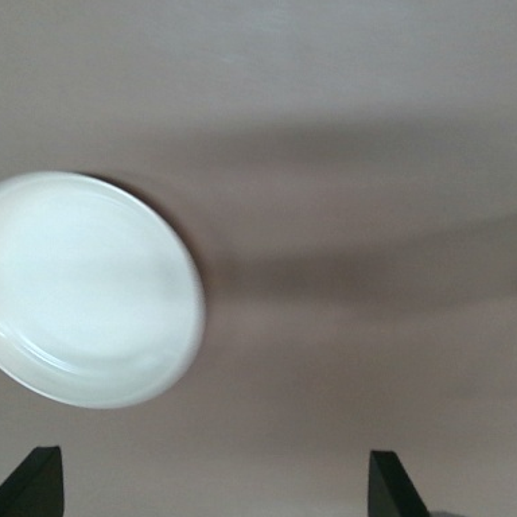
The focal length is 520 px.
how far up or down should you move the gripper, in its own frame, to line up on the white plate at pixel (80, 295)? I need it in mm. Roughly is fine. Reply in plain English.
Move 9mm up.

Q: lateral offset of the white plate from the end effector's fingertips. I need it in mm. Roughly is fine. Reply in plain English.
I'd say 131mm to the left.

